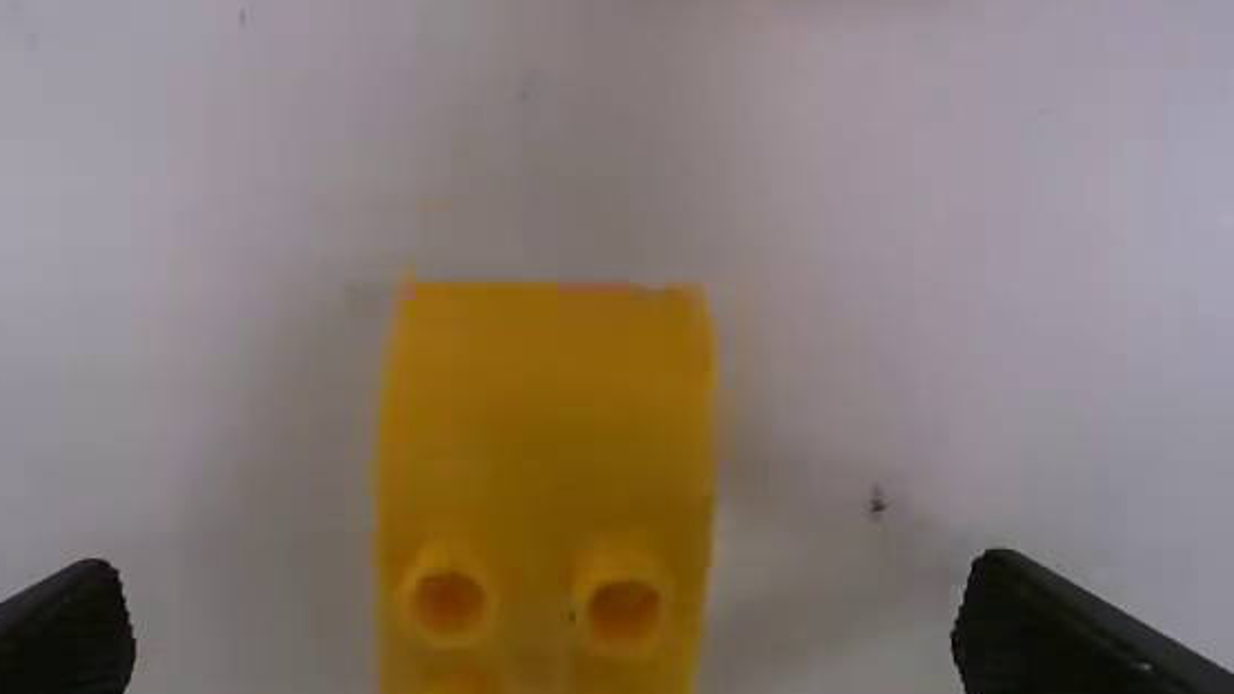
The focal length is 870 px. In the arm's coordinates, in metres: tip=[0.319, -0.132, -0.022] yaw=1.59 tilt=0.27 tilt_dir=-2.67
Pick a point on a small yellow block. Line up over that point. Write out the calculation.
Small yellow block: pixel (548, 439)
Going straight down, the gripper lands at: (546, 606)
Error right in the picture ≈ 0.001 m
Error up in the picture ≈ 0.024 m
Picture right, in the arm's axes = (cos(yaw), sin(yaw)) = (cos(1.59), sin(1.59)) = (-0.019, 1.000)
Picture up, in the arm's axes = (-sin(yaw), cos(yaw)) = (-1.000, -0.019)
Move = error right * picture right + error up * picture up = 0.001 * (-0.019, 1.000) + 0.024 * (-1.000, -0.019) = (-0.024, 0.001) m
New position = tip + move = (0.319, -0.132) + (-0.024, 0.001) = (0.295, -0.131) m
Distance to move = sqrt((-0.024)^2 + 0.001^2) = 0.024 m
Lined up already (within 0.02 m)? 0.024 >= 0.02, so no
